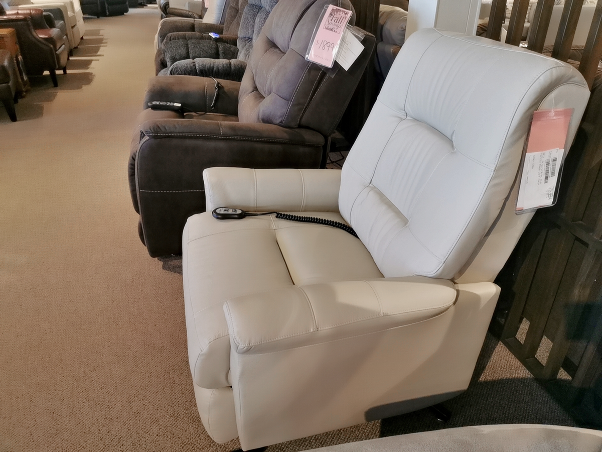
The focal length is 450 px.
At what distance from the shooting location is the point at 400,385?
111 centimetres

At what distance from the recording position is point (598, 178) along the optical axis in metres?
1.13

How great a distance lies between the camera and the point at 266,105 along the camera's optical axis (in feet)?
5.82

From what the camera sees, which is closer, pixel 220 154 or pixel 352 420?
pixel 352 420

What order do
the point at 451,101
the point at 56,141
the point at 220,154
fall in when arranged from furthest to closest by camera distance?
the point at 56,141
the point at 220,154
the point at 451,101

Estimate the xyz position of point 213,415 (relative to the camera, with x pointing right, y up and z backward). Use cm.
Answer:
(-21, -45, -108)

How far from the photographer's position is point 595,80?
1.14m

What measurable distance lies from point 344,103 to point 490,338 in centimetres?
101

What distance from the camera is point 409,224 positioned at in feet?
3.83

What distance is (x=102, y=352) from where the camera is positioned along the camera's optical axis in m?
1.51

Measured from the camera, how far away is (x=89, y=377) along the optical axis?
4.66 ft

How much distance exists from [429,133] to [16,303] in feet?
5.24

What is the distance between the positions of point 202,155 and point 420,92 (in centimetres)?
79

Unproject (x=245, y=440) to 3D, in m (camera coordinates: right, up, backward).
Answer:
(-0.13, -0.49, -1.03)

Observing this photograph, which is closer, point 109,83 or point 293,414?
point 293,414

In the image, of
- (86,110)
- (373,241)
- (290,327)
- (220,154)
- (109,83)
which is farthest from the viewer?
(109,83)

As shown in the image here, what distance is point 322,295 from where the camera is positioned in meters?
0.94

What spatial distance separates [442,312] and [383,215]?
1.19 ft

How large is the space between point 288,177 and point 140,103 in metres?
2.87

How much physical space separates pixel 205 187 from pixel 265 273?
431 millimetres

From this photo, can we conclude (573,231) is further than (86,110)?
No

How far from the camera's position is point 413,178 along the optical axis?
47.4 inches

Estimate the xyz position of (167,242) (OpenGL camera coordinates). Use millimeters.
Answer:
(-528, -64, -1786)
